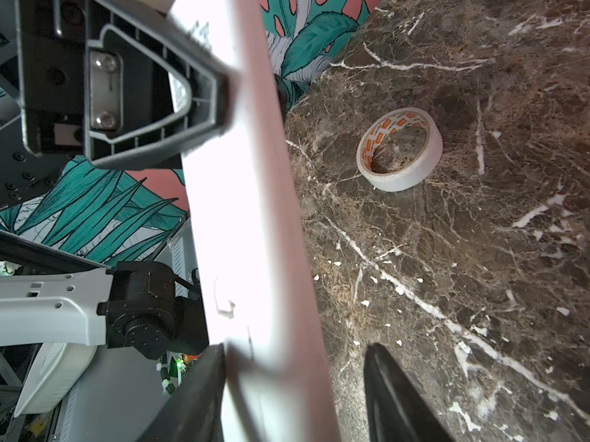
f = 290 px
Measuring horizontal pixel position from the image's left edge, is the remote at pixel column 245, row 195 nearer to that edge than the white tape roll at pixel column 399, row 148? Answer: yes
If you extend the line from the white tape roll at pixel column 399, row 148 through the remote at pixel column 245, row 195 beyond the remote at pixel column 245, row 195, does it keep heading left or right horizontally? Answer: left
